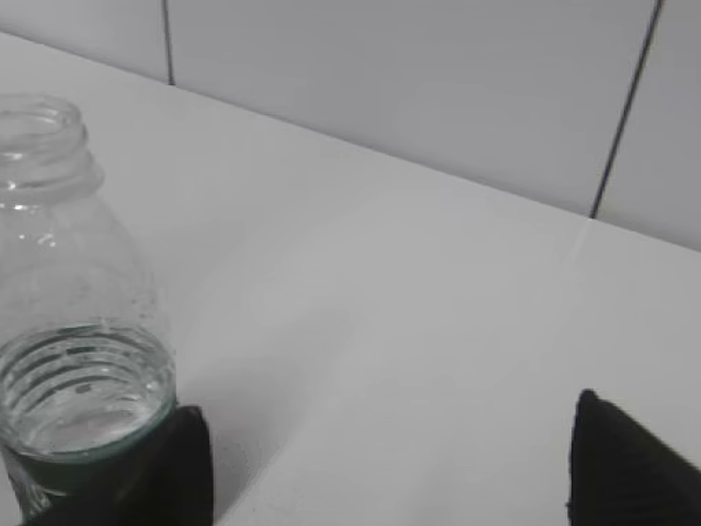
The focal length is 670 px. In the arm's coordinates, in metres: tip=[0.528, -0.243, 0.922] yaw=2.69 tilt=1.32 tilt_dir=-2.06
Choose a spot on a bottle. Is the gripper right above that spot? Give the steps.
Bottle: pixel (59, 332)
Where the gripper would land: below the image
Gap right in the image: about -0.090 m
Gap up in the image: about 0.075 m
Image right, in the arm's axes = (cos(yaw), sin(yaw)) = (cos(2.69), sin(2.69)) = (-0.900, 0.436)
Image up, in the arm's axes = (-sin(yaw), cos(yaw)) = (-0.436, -0.900)
Move = gap right * image right + gap up * image up = -0.090 * (-0.900, 0.436) + 0.075 * (-0.436, -0.900) = (0.048, -0.107) m
Target = tip + move = (0.528, -0.243) + (0.048, -0.107) = (0.576, -0.350) m
Distance to move = sqrt(0.048^2 + (-0.107)^2) = 0.117 m
Lined up (within 0.02 m)? 0.117 >= 0.02, so no
